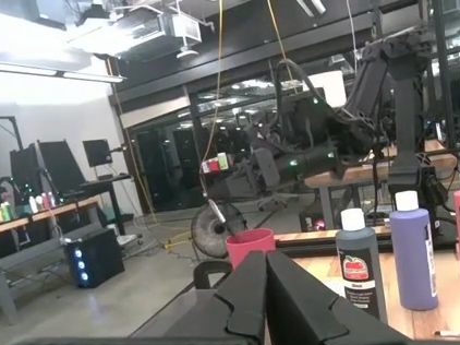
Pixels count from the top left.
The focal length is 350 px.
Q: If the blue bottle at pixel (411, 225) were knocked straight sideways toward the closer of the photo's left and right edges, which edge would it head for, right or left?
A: Right.
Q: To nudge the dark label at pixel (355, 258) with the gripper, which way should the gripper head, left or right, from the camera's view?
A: Right.
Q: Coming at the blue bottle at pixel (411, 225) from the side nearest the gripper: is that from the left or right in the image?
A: Left.
